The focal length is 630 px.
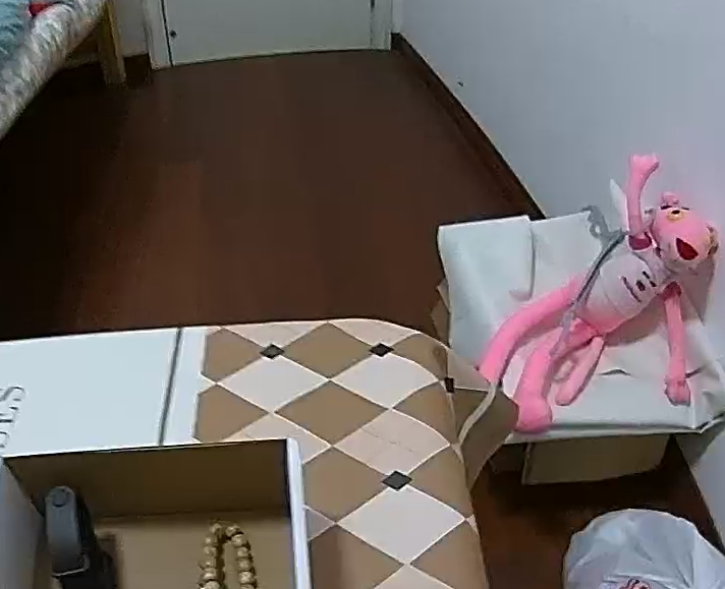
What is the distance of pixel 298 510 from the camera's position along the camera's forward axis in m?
0.295

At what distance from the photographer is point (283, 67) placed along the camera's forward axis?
224.7 centimetres

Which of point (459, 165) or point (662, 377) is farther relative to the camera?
point (459, 165)

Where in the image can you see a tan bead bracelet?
(229, 581)

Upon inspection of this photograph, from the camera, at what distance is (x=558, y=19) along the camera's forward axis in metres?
1.112

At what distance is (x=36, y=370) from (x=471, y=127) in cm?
145.6

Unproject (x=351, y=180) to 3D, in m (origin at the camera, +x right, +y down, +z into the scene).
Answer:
(-0.023, -0.289, 1.573)

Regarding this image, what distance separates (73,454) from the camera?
318mm

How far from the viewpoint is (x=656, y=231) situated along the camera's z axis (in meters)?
0.778

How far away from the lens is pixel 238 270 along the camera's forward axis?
1.274 metres

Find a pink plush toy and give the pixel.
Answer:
[612, 286]

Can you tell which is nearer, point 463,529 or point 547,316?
point 463,529

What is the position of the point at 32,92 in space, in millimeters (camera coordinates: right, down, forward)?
(-693, -478, 1191)

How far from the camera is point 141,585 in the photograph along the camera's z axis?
32.3cm

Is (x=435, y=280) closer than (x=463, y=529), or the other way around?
(x=463, y=529)

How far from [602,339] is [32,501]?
771 millimetres

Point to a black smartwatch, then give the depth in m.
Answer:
(80, 550), 0.291 m

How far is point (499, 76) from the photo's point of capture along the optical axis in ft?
4.831

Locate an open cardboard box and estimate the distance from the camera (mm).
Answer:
(300, 550), 277 mm

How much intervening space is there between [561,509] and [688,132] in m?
0.580

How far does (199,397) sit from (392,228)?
1.014 m

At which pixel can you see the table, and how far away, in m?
(389, 407), 0.438 m
